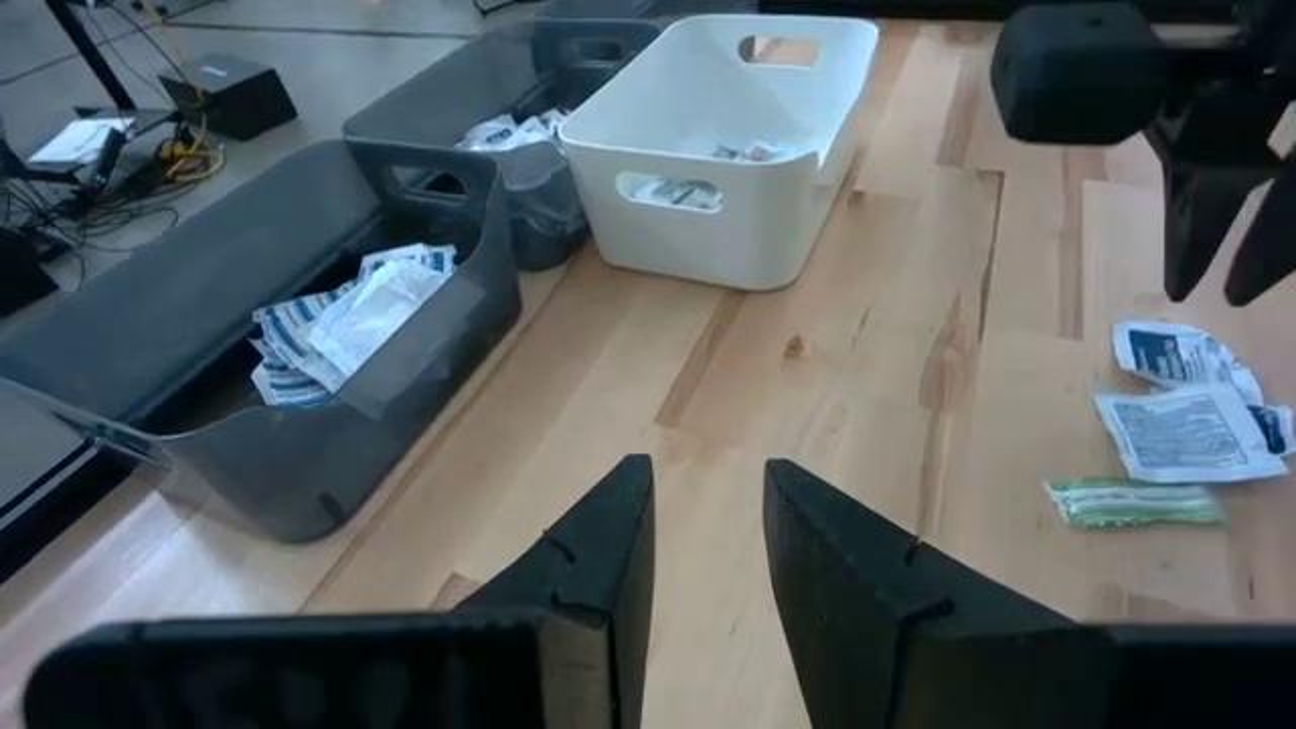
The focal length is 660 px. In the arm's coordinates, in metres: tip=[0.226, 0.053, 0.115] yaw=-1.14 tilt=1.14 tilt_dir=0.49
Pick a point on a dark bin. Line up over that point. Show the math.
Dark bin: pixel (132, 363)
Spot straight below the gripper: below the picture
Gap right in the picture ≈ -0.271 m
Gap up in the picture ≈ 0.157 m
Picture right, in the arm's axes = (cos(yaw), sin(yaw)) = (cos(-1.14), sin(-1.14)) = (0.418, -0.909)
Picture up, in the arm's axes = (-sin(yaw), cos(yaw)) = (0.909, 0.418)
Move = gap right × picture right + gap up × picture up = -0.271 × (0.418, -0.909) + 0.157 × (0.909, 0.418) = (0.029, 0.312) m
New position = tip + move = (0.226, 0.053) + (0.029, 0.312) = (0.255, 0.365) m
Distance to move = √(0.029² + 0.312²) = 0.313 m
Lined up to begin with (within 0.02 m)? 0.313 ≥ 0.02, so no
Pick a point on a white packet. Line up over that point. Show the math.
White packet: pixel (1185, 432)
Spot straight below the gripper: below the picture
Gap right in the picture ≈ 0.187 m
Gap up in the picture ≈ 0.102 m
Picture right, in the arm's axes = (cos(yaw), sin(yaw)) = (cos(-1.14), sin(-1.14)) = (0.418, -0.909)
Picture up, in the arm's axes = (-sin(yaw), cos(yaw)) = (0.909, 0.418)
Move = gap right × picture right + gap up × picture up = 0.187 × (0.418, -0.909) + 0.102 × (0.909, 0.418) = (0.171, -0.127) m
New position = tip + move = (0.226, 0.053) + (0.171, -0.127) = (0.397, -0.074) m
Distance to move = √(0.171² + (-0.127)²) = 0.213 m
Lined up to begin with (within 0.02 m)? 0.213 ≥ 0.02, so no
